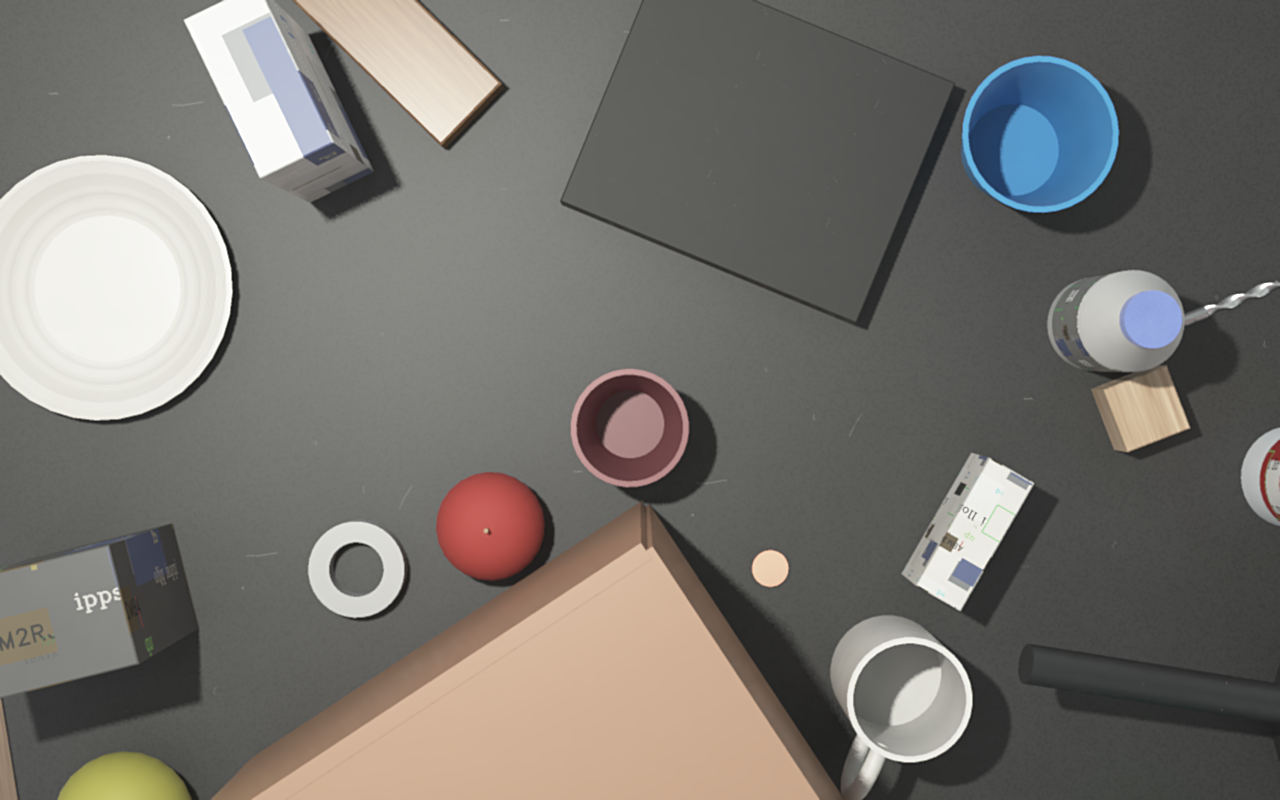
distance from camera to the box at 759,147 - 1.3 metres
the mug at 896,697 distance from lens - 1.4 metres
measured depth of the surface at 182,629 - 1.3 metres
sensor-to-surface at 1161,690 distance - 1.2 metres
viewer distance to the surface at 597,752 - 1.0 metres
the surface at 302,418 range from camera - 1.4 metres
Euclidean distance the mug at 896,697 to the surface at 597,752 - 0.4 metres
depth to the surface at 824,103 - 1.3 metres
